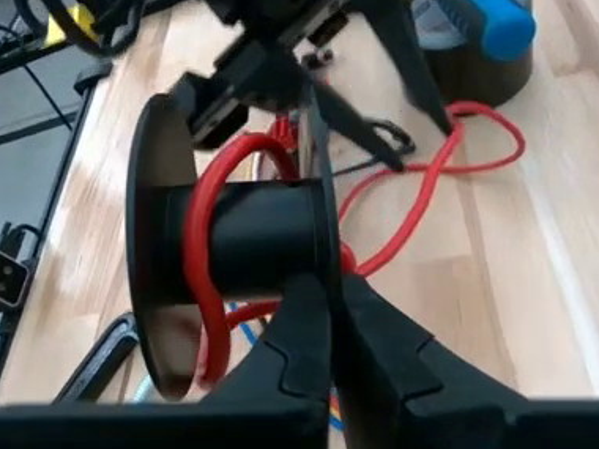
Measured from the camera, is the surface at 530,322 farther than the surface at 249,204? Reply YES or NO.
YES
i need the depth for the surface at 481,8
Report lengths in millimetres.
310 millimeters
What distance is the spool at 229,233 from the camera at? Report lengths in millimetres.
119 millimeters
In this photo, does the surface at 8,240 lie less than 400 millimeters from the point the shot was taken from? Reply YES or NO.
NO
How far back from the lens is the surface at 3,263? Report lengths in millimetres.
465 millimeters
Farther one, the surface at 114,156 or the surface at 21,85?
the surface at 21,85
